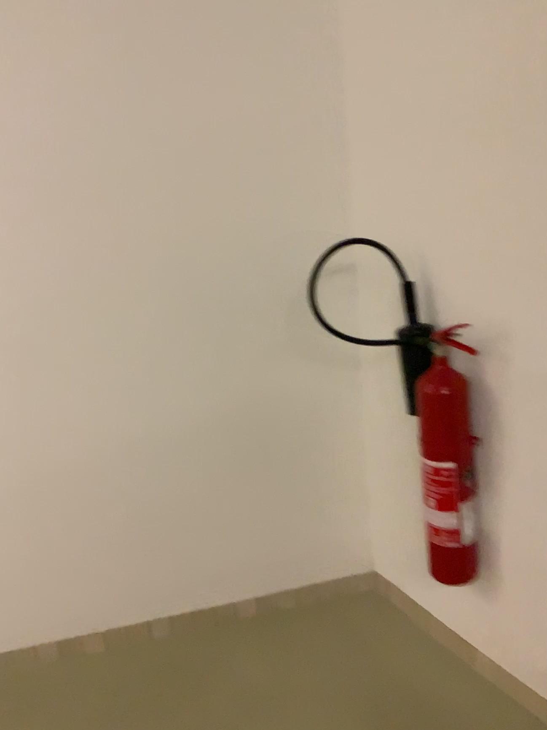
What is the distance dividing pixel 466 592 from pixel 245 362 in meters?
0.98

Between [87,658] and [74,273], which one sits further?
[87,658]

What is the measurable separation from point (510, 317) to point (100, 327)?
3.88 ft

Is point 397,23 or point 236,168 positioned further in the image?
point 236,168

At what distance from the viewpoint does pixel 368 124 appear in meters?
2.00

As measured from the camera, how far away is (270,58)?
200 cm

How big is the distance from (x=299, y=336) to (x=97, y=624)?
1164 millimetres

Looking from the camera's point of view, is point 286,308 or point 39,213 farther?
point 286,308

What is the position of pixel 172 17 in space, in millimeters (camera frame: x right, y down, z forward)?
(-287, -991, 1926)

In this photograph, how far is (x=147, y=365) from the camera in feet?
6.95

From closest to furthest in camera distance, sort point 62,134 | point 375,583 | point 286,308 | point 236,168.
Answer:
point 62,134
point 236,168
point 286,308
point 375,583

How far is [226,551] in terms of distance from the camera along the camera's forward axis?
2329 millimetres

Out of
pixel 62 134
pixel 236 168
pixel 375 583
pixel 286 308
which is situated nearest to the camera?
pixel 62 134

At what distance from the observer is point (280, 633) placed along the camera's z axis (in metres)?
2.27

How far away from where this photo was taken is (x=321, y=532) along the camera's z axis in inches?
94.1

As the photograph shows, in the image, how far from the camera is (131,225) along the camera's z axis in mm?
2012

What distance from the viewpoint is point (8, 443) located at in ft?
6.82

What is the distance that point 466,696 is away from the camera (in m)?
1.92

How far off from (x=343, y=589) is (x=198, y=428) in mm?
837

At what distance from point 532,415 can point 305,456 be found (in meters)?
0.87

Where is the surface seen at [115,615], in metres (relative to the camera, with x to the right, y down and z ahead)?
(-0.52, 0.83, 2.26)

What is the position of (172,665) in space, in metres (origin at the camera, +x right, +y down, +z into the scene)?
(-0.32, 0.96, 2.17)

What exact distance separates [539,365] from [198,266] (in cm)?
104
